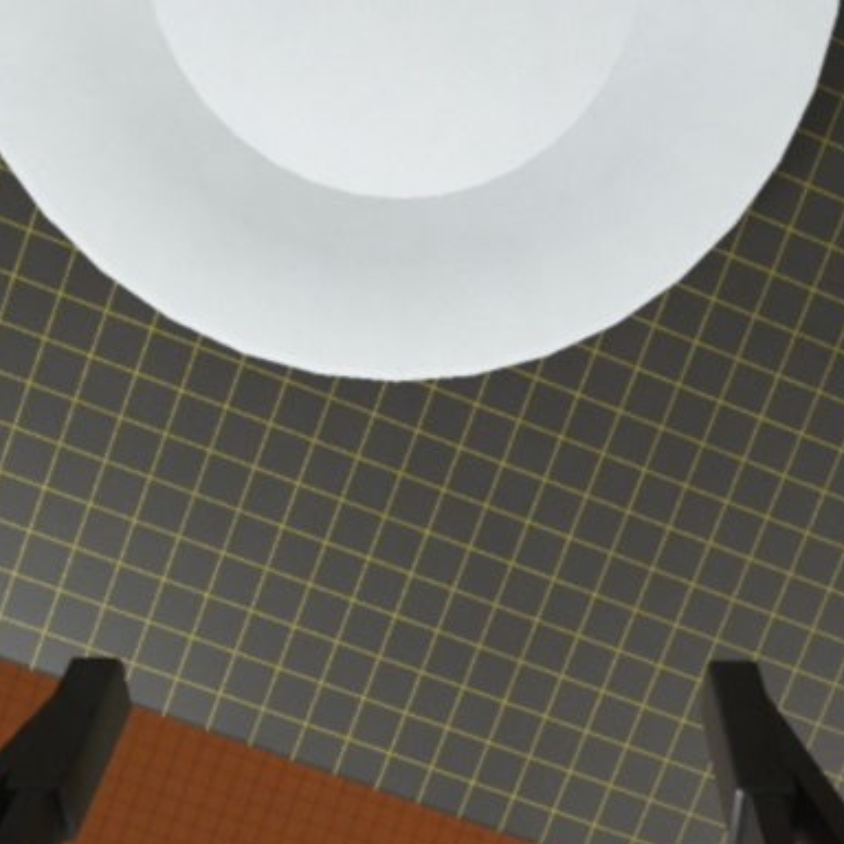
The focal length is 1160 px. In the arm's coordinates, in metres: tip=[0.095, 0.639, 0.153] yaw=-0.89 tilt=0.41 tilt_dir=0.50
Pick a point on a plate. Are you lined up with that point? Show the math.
Plate: pixel (390, 106)
Where the gripper would land: (411, 501)
Offset right in the image ~ -0.006 m
Offset up in the image ~ 0.107 m
Image right, in the arm's axes = (cos(yaw), sin(yaw)) = (cos(-0.89), sin(-0.89)) = (0.629, -0.777)
Image up, in the arm's axes = (-sin(yaw), cos(yaw)) = (0.777, 0.629)
Move = offset right * image right + offset up * image up = -0.006 * (0.629, -0.777) + 0.107 * (0.777, 0.629) = (0.079, 0.072) m
Target = tip + move = (0.095, 0.639) + (0.079, 0.072) = (0.174, 0.711) m
Distance to move = sqrt(0.079**2 + 0.072**2) = 0.107 m
Lined up (within 0.02 m)? 0.107 >= 0.02, so no
